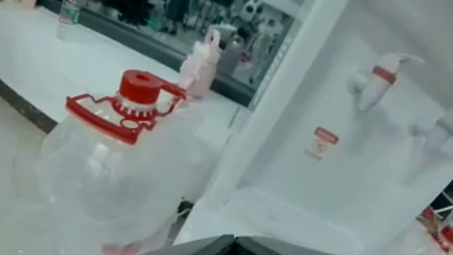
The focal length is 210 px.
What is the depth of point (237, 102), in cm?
82.7
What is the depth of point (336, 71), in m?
0.221
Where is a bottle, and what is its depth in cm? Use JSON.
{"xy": [74, 0], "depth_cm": 53.2}
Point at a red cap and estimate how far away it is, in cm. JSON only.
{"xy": [138, 87], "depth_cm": 28.1}
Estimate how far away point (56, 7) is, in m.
0.801
